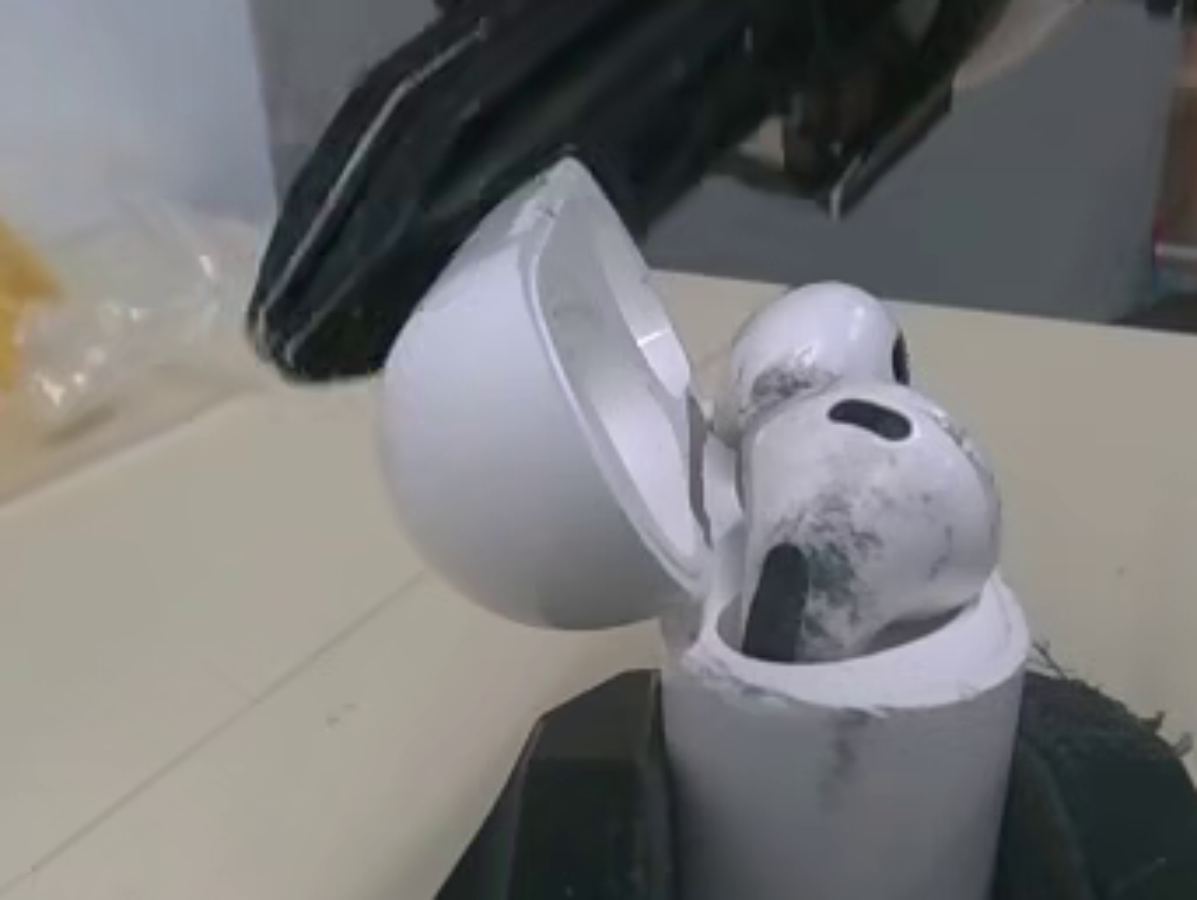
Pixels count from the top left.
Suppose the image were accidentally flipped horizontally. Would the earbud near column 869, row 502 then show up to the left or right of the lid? left
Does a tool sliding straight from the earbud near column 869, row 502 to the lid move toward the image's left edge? yes
